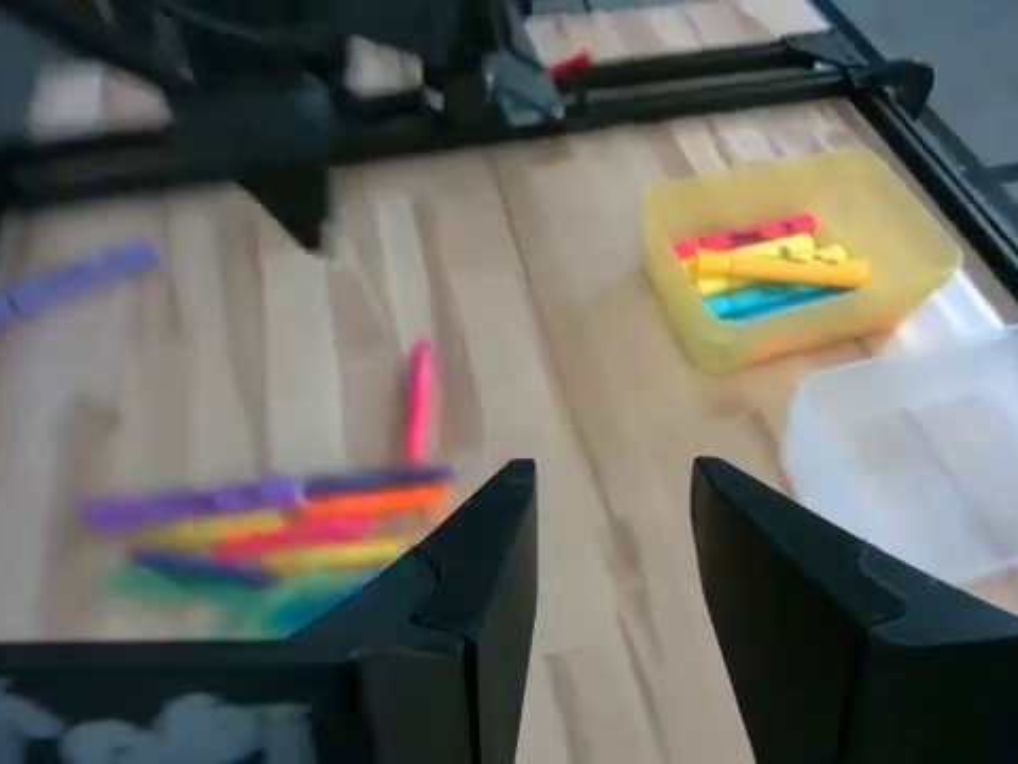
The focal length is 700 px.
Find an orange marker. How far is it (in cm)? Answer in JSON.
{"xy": [423, 497], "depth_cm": 40.1}
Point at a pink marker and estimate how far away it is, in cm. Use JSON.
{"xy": [423, 353], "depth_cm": 45.8}
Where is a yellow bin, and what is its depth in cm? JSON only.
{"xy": [843, 187], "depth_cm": 52.8}
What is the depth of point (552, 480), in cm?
41.8
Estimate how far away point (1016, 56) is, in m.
2.310
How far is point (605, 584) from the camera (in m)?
0.384
